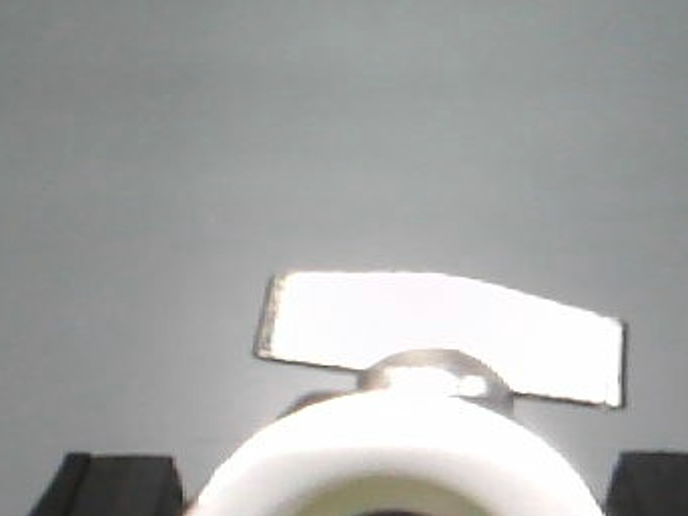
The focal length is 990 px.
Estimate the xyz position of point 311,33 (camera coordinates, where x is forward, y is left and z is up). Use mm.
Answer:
(1789, 57, 405)

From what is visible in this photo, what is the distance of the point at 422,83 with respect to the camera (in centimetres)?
169.6

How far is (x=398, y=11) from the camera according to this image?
5.975ft

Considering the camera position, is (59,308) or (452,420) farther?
(59,308)

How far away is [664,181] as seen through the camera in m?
1.531

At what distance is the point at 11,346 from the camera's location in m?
1.401

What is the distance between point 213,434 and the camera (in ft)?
4.245

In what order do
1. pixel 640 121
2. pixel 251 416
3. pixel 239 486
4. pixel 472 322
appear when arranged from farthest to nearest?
pixel 640 121 > pixel 251 416 > pixel 472 322 > pixel 239 486

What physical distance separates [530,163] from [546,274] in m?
0.222

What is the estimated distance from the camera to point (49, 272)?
1480 millimetres

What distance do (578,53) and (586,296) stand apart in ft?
1.738

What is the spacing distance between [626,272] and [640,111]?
34.3 cm

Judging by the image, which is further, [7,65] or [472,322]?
[7,65]

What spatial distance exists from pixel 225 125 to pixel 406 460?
1.584 m

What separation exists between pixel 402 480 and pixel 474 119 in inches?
61.73

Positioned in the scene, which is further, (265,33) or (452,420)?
(265,33)

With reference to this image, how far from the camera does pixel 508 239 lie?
4.833 ft

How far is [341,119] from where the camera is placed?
5.413 feet

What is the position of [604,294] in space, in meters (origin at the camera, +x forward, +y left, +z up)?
(1.402, -0.373, -0.052)

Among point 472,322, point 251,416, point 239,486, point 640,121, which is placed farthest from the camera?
point 640,121

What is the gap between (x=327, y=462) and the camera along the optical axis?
0.326 feet

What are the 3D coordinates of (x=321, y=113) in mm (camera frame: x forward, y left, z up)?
(1662, 37, 242)

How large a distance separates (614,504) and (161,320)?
1341 mm
